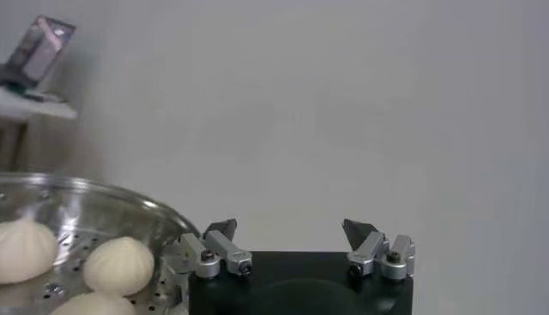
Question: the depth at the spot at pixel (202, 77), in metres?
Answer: 0.688

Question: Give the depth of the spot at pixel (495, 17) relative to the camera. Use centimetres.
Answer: 39.3

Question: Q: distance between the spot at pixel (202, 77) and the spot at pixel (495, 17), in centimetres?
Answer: 57.3

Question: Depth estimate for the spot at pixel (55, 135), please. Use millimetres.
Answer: 1121

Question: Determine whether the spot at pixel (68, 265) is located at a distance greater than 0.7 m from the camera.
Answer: no

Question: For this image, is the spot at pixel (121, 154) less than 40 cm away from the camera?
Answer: no

